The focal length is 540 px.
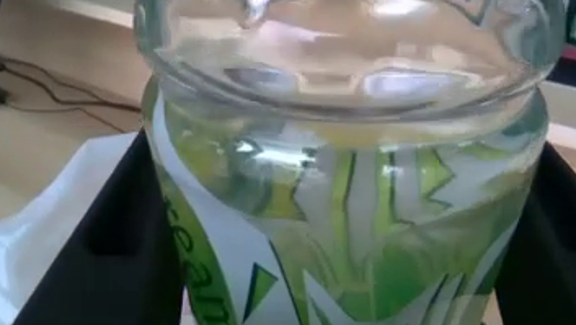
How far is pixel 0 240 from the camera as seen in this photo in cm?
35.4

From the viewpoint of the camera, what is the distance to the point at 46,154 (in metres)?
0.629

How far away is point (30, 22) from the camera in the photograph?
2.846ft

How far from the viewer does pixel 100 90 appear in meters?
0.827

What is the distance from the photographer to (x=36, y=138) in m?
0.660

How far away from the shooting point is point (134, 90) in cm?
80.4

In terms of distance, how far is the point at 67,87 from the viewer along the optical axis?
817 mm
